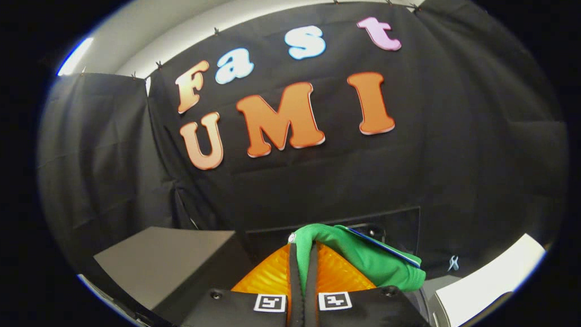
So how far away from us is the surface at column 444, row 111 in this picture? Answer in inches. Just the number.
24.5

Give me the range from the camera to the surface at column 326, row 141. Answer in inches. Just the number.
31.3

Camera distance of the surface at column 244, row 48? Answer in inches. Just the number.
34.1

What is the distance between the camera and the surface at column 207, row 115? Answer in inches. Just the number.
38.0

ok so the surface at column 215, row 111 and the surface at column 379, row 189, which one is further away from the camera in this shot
surface at column 215, row 111

How far into the scene is the surface at column 335, row 92, counting from the camera? Answer in inches. Just the number.
29.8

